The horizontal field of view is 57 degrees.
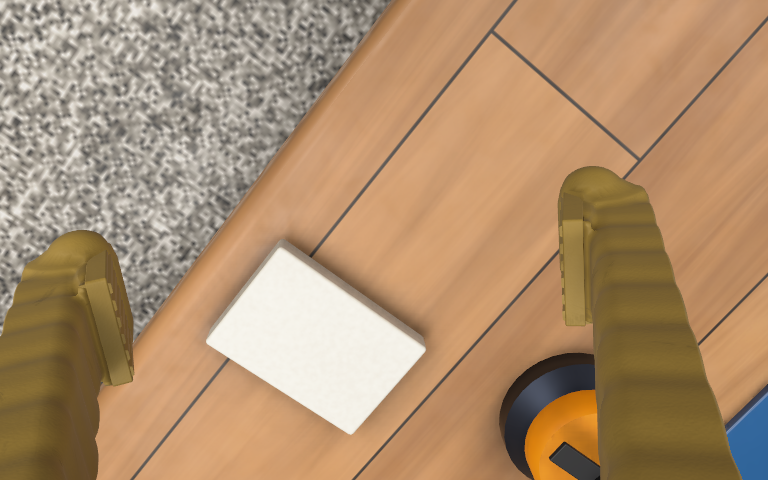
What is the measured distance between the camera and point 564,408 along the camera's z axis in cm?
49.1

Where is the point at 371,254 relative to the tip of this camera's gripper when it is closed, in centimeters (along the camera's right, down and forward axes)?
(0.5, 0.5, 26.5)

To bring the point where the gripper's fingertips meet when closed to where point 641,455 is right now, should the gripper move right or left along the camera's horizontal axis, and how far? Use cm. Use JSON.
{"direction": "right", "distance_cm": 5.0}

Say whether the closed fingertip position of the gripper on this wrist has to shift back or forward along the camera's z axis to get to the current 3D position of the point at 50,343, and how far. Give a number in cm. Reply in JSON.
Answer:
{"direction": "back", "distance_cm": 7.5}

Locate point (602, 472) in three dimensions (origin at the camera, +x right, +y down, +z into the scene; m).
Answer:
(0.035, 0.037, 0.111)

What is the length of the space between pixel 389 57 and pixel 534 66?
0.316ft

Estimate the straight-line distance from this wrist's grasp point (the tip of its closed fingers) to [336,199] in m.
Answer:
0.25

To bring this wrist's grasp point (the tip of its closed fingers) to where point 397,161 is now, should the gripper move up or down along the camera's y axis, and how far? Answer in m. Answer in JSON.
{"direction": "up", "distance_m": 0.059}

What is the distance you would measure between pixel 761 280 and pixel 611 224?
0.40 meters

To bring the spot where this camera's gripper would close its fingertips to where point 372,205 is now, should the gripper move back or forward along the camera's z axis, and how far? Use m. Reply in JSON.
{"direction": "forward", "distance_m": 0.253}

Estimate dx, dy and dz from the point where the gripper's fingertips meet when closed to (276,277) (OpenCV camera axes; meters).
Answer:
(-0.059, 0.020, 0.242)

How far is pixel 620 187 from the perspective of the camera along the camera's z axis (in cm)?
21.1

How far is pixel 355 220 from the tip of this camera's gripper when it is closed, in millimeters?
257

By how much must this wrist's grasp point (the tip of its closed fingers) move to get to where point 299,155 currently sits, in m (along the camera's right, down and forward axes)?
(-0.044, -0.062, 0.240)

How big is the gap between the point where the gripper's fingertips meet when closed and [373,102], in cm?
25.0

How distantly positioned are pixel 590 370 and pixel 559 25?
24.6 centimetres

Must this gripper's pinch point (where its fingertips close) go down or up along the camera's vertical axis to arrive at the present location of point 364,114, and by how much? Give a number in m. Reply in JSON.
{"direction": "up", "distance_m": 0.089}

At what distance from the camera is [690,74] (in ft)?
1.55

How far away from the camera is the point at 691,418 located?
0.10 meters

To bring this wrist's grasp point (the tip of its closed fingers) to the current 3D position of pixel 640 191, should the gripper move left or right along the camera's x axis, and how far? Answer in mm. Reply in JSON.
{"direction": "right", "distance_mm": 91}
